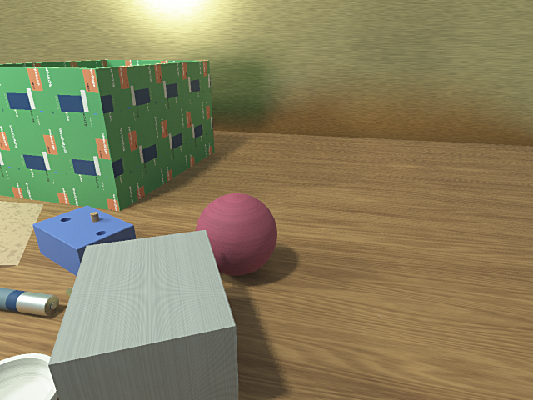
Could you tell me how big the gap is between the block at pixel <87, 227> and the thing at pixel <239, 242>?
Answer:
63mm.
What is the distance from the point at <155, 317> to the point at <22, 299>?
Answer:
143mm.
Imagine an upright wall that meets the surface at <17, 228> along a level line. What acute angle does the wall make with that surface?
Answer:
75°.
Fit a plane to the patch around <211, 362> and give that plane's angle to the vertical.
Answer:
0°.
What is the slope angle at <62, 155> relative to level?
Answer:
90°.
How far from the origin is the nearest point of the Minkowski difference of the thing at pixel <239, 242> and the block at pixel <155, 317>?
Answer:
10mm.
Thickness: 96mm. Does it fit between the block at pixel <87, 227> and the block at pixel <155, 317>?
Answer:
No.
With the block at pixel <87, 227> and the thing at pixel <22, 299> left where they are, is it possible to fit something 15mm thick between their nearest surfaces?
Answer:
Yes.
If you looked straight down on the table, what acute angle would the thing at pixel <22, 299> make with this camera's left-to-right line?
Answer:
11°.
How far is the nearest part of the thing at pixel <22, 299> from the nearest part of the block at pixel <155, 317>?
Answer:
34mm.
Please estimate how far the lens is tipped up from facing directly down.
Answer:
67°.
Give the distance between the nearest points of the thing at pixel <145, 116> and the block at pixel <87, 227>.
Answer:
51mm.
